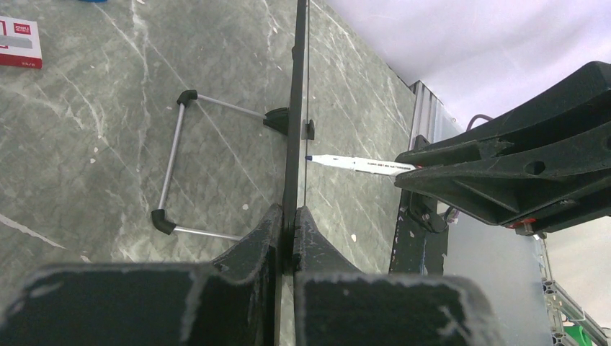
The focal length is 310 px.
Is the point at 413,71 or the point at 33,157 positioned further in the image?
the point at 413,71

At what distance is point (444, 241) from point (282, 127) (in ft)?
1.159

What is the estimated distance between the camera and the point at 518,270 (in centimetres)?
67.7

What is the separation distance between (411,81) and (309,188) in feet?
1.613

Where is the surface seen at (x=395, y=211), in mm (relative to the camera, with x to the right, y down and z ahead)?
(145, 58, 493)

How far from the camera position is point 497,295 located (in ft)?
1.916

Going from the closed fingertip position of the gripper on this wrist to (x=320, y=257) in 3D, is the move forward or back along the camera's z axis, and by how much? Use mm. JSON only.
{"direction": "back", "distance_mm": 65}

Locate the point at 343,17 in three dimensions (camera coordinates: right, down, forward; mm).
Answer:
(85, -344, 677)

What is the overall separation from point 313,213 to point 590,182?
0.270 meters

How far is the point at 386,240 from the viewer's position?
0.453 metres

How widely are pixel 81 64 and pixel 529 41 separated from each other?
751mm

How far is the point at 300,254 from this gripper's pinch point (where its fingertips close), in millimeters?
63

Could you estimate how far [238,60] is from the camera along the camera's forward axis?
409mm

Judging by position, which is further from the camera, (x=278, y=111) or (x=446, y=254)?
(x=446, y=254)

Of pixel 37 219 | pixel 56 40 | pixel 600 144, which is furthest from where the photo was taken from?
pixel 56 40

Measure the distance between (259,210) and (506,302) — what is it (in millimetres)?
547

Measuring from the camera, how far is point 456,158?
0.689 ft

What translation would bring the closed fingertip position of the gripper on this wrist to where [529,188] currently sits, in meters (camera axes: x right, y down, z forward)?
(0.145, -0.009, 0.041)

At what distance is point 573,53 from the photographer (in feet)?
1.988

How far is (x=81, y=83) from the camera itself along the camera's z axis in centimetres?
27.9

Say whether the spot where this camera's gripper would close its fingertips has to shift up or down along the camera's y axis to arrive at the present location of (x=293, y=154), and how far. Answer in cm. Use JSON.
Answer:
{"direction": "up", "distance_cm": 2.7}

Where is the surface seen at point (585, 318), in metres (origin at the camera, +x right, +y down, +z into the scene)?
(0.699, 0.358, 0.766)

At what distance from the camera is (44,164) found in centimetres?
24.1

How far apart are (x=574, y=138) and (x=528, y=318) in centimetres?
64.4

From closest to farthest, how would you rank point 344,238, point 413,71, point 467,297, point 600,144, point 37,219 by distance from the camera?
point 467,297, point 600,144, point 37,219, point 344,238, point 413,71

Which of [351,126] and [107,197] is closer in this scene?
[107,197]

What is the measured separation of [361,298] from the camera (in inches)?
1.27
